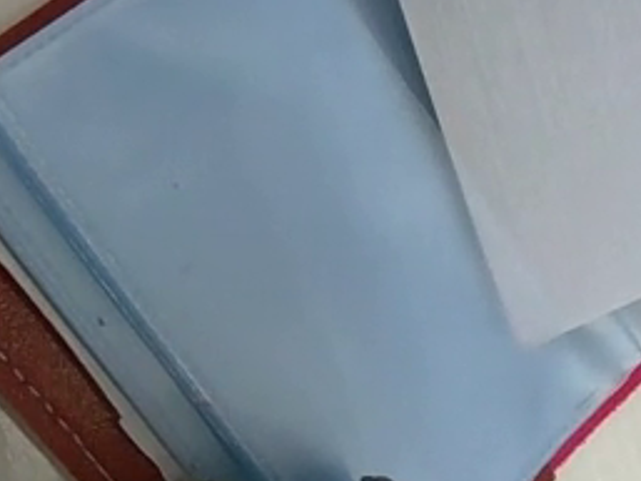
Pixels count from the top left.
The depth of the surface at [552, 80] is one hundred sixty-two millimetres.
The vector from the surface at [402, 3] to the surface at [115, 61] has a length of forty-three millimetres.
Seen from the camera, the surface at [402, 3] lies at a depth of one hundred sixty millimetres.
Measured from the camera, the closer of the surface at [115, 61] and the surface at [534, 474] is the surface at [115, 61].
The estimated depth of the surface at [582, 447] from the camera is one hundred seventy-nine millimetres.
Straight-line distance, the surface at [552, 80] to the surface at [582, 447]: sixty-one millimetres.
The distance from the camera to the surface at [582, 422] is one hundred seventy-five millimetres.
